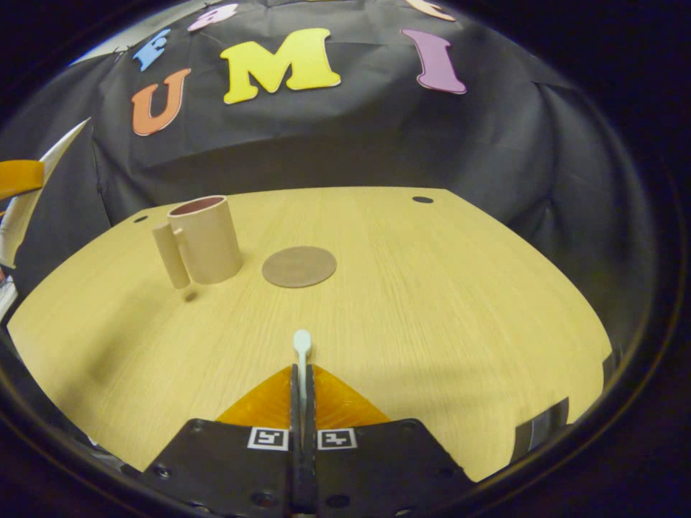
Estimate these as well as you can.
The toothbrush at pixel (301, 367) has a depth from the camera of thirteen centimetres.
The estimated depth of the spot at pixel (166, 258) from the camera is sixteen centimetres.
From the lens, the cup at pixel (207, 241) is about twenty centimetres away.
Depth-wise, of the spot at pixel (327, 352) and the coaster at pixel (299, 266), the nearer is the spot at pixel (327, 352).
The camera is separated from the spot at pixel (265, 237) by thirty-three centimetres.
